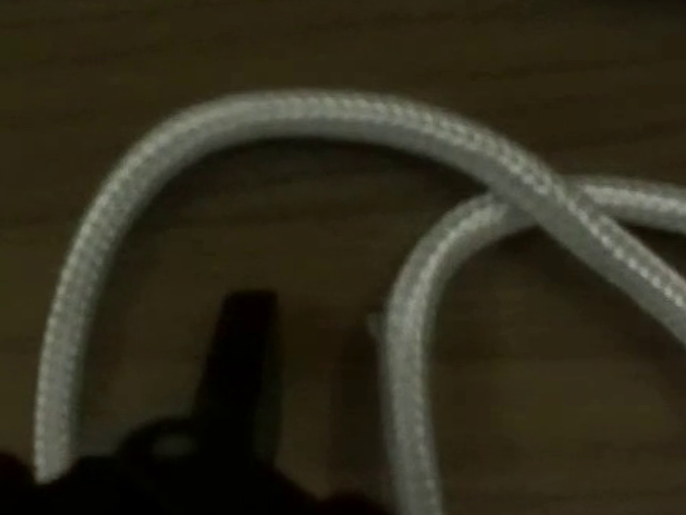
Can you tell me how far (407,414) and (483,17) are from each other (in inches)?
2.29

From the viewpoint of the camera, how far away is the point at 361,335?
6.56 inches

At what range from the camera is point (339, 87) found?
0.155 metres

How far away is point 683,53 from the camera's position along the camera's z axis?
15.3 centimetres

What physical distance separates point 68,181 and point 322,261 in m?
0.038

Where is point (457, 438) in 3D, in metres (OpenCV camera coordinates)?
(0.017, 0.027, 0.172)

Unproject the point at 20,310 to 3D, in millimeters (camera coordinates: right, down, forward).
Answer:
(-47, 8, 166)

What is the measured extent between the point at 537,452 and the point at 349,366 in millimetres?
32

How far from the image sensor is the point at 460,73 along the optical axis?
0.154 metres

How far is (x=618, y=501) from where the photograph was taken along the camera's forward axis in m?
0.175

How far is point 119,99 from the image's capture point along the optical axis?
0.156 meters

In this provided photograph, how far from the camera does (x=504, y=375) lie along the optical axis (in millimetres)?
169

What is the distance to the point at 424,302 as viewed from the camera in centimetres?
16.1

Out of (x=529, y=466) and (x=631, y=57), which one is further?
(x=529, y=466)

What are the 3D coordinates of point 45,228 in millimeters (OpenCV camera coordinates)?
(-42, -4, 162)

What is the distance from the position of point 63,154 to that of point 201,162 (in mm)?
19

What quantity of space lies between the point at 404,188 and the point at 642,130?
0.034 meters

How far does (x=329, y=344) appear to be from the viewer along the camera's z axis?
16.7cm
